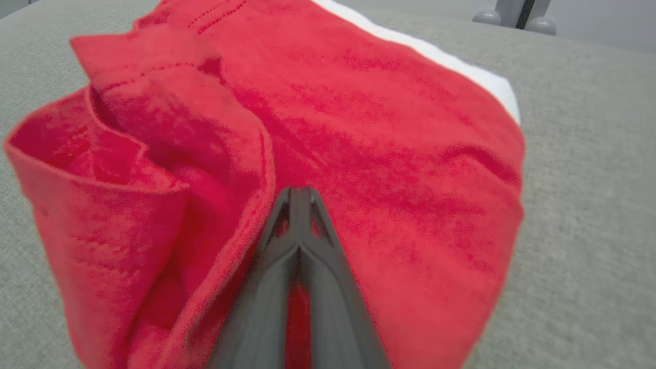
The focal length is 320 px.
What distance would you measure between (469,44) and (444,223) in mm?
179

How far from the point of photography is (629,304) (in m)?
0.110

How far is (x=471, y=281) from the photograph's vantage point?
0.293ft

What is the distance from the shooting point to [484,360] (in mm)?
102

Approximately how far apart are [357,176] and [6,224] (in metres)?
0.168

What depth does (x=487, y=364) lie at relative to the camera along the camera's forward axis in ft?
0.331

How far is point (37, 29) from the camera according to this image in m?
0.284

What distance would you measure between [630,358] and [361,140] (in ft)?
0.343

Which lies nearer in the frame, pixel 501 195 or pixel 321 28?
pixel 501 195

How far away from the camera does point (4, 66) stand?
0.781 feet

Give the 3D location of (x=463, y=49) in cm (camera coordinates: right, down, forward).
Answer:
(8.9, -8.9, 21.7)

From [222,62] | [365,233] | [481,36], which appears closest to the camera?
[365,233]

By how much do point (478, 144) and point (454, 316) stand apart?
1.98 inches

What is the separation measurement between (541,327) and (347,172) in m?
0.079

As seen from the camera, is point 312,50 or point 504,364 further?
point 312,50

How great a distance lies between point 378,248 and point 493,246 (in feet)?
0.105

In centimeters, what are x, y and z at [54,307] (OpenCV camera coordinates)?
(-10.6, 4.8, 11.6)

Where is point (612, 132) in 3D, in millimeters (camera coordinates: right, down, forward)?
(136, -25, 160)

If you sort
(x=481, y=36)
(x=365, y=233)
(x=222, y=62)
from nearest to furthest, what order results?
(x=365, y=233), (x=222, y=62), (x=481, y=36)

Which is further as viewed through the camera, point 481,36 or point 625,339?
point 481,36

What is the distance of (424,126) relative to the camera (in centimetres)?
10.5

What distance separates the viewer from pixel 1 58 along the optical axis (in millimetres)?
249

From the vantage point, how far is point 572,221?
129 mm
